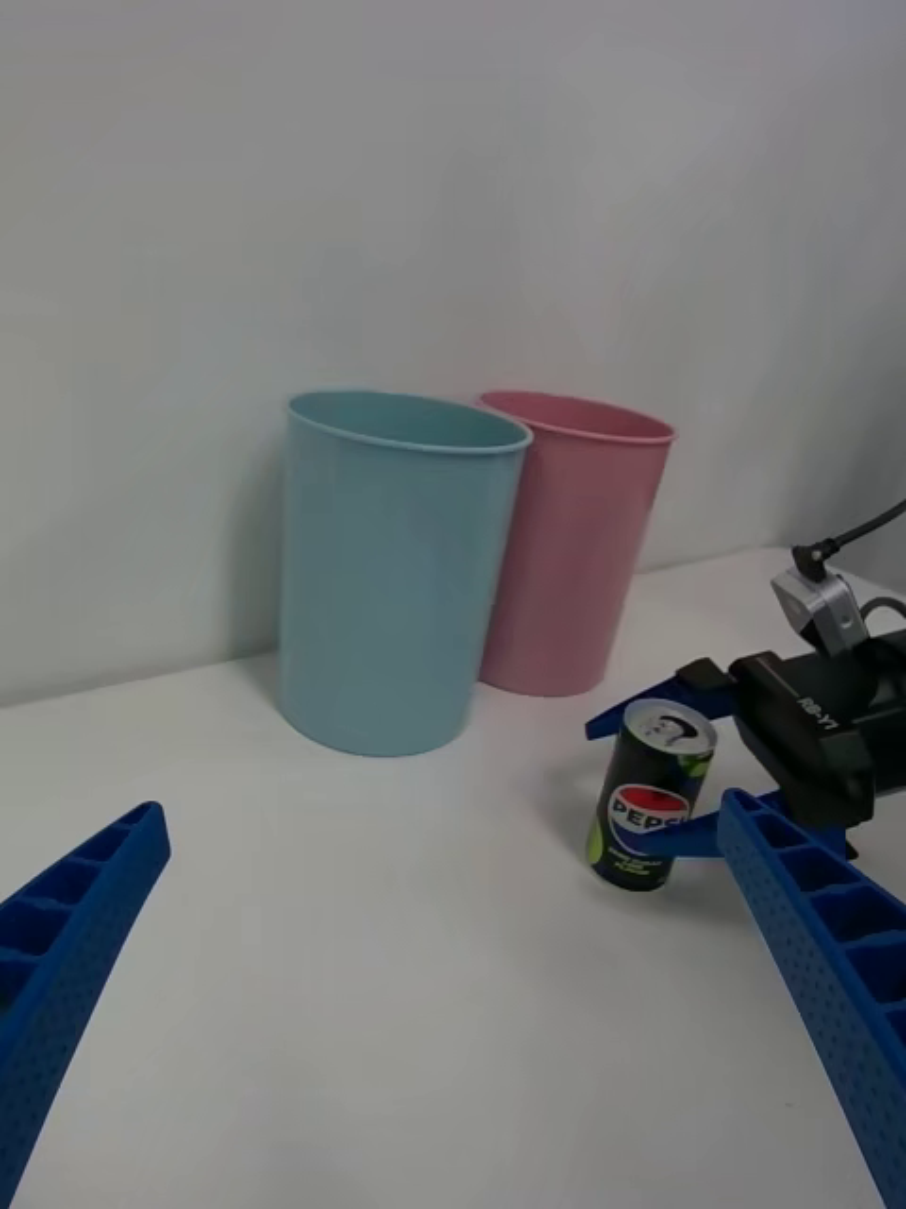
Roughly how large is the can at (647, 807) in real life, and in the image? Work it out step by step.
True size: about 10.8 cm
Opposite edges: (624, 887), (677, 704)
Size in the image = sqrt((677 - 624)^2 + (887 - 704)^2) = 191 px
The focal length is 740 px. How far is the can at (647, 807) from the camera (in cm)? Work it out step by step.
Distance from the camera = focal length * true size / size in the image = 740 * 10.8 / 191 = 41.8 cm
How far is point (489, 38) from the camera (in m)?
0.526
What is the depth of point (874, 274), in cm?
91.5
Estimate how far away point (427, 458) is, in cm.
41.3
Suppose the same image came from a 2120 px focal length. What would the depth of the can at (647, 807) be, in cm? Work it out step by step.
Distance from the camera = focal length * true size / size in the image = 2120 * 10.8 / 191 = 119.9 cm
